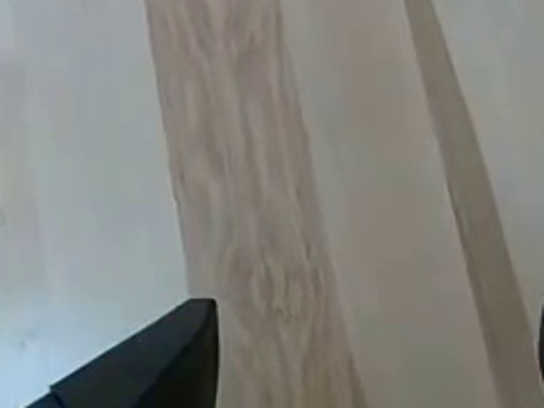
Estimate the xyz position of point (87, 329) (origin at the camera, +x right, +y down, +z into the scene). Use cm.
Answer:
(-5.7, 3.9, 23.2)

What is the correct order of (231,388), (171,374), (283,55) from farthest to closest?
(283,55)
(231,388)
(171,374)

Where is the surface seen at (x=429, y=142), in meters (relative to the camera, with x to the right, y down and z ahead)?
(0.054, -0.021, 0.249)

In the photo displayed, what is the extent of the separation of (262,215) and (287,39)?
63mm

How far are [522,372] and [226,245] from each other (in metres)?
0.104

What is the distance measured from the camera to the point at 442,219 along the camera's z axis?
0.798 ft

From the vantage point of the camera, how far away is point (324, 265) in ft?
0.784

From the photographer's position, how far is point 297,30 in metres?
0.257

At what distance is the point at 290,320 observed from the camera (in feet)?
0.770

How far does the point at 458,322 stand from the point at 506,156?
0.195 ft

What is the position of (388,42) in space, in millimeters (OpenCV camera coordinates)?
(41, -56, 257)

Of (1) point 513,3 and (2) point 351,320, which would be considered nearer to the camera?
(2) point 351,320

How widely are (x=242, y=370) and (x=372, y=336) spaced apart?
42mm

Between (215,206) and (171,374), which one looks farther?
(215,206)

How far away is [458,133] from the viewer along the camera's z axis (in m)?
0.250

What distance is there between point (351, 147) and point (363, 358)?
0.070m

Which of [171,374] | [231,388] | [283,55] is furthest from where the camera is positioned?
[283,55]

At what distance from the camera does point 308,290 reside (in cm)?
23.7

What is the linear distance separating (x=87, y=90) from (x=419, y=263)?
0.124 meters

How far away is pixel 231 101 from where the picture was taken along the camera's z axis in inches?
9.85

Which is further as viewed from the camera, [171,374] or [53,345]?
[53,345]

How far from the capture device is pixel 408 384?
23.1 cm

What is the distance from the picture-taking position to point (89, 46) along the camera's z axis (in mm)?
253
